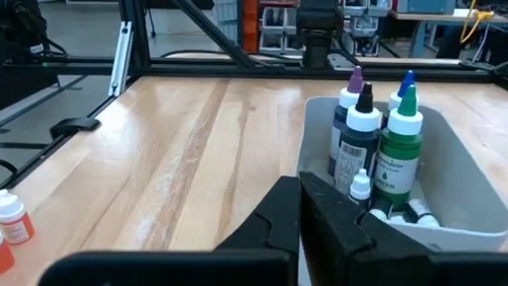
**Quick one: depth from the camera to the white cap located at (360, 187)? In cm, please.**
28.7 cm

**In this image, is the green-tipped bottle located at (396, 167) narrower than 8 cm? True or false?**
True

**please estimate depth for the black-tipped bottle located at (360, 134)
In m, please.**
0.287 m

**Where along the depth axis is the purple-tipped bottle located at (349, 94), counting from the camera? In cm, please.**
32.0 cm

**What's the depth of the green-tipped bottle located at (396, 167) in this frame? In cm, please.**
28.7 cm

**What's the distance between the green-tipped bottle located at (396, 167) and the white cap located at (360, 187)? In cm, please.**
3.6 cm

